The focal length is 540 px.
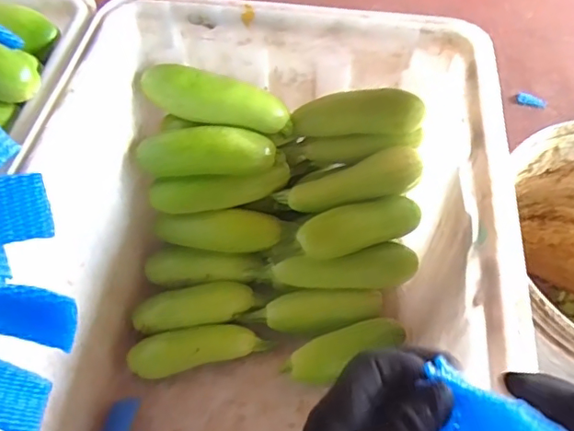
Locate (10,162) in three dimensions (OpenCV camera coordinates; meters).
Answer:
(-0.270, -0.052, 0.530)

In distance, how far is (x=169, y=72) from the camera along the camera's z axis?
0.731m

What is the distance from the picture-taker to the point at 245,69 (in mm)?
760

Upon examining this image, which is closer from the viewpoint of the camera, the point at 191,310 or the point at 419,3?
the point at 191,310

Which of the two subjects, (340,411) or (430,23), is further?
(430,23)

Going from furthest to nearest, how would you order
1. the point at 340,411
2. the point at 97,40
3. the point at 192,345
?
the point at 192,345
the point at 97,40
the point at 340,411

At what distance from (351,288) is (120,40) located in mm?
468

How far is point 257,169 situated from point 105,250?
229mm

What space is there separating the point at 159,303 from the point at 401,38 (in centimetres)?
49.7

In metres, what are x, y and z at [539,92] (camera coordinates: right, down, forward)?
(0.531, -0.258, 1.140)

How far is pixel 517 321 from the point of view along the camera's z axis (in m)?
0.451

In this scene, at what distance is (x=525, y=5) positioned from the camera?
1.285 metres

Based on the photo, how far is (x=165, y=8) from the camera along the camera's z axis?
27.68 inches

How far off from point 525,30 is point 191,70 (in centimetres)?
87.8

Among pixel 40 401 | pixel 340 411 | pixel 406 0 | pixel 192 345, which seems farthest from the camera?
pixel 406 0

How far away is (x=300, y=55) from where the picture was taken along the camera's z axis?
28.90 inches

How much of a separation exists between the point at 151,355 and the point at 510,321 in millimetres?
483

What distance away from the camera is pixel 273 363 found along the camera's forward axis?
0.814m

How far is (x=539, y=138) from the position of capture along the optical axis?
640mm

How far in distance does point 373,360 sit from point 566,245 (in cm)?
63.7

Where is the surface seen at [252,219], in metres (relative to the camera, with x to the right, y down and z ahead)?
(-0.052, 0.006, 0.816)

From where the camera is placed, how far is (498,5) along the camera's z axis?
4.155ft

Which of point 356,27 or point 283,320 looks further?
point 283,320
